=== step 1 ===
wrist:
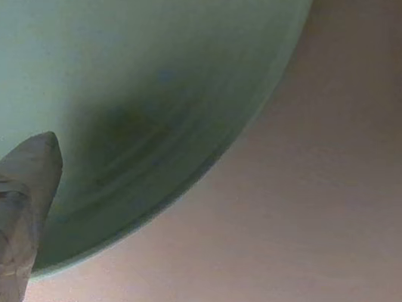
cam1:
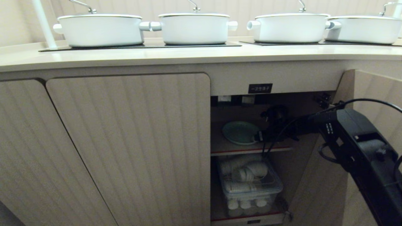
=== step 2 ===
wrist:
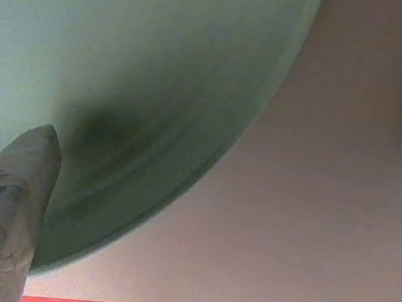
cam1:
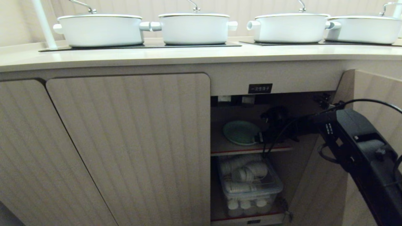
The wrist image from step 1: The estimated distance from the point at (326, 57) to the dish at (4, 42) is 0.09 meters.
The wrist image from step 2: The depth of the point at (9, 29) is 0.14 meters.
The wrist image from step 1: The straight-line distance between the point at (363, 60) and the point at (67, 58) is 0.08 meters.
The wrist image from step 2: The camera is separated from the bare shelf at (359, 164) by 0.13 meters.
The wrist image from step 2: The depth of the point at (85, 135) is 0.14 meters.
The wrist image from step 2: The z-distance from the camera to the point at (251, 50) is 0.12 meters.
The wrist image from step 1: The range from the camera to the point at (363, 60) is 0.14 meters.
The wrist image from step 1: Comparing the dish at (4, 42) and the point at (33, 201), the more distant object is the dish at (4, 42).
